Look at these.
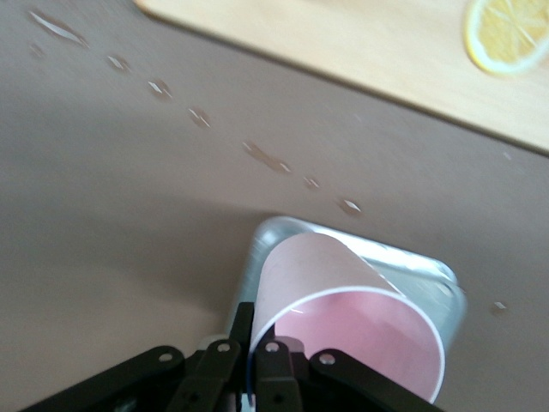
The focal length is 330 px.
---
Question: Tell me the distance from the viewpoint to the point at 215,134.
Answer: 22.4 centimeters or so.

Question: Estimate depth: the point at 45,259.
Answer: Approximately 23.4 centimeters.

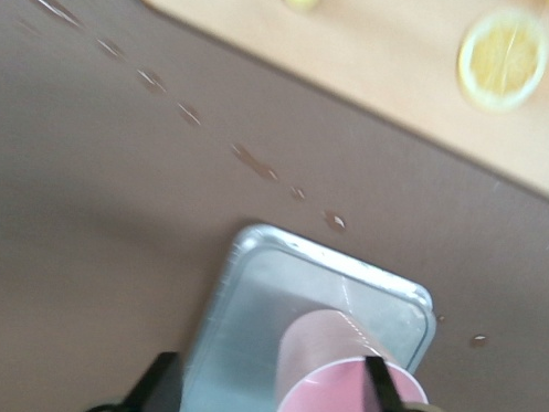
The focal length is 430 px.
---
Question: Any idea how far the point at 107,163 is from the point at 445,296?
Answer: My estimate is 26.1 centimeters.

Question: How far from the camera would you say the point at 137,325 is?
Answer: I'd estimate 31.0 centimeters.

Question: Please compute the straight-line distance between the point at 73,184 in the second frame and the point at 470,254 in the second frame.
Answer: Somewhere around 28.5 centimeters.

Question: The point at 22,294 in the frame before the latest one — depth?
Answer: The depth is 23.9 centimeters.

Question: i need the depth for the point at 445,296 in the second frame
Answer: 31.7 centimeters from the camera.

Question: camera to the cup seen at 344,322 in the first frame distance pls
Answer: It's 18.6 centimeters away.

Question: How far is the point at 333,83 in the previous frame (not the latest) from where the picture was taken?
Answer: The camera is 22.0 centimeters from the point at 333,83 in the previous frame (not the latest).

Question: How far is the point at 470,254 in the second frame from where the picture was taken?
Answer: 31.2 centimeters or so.

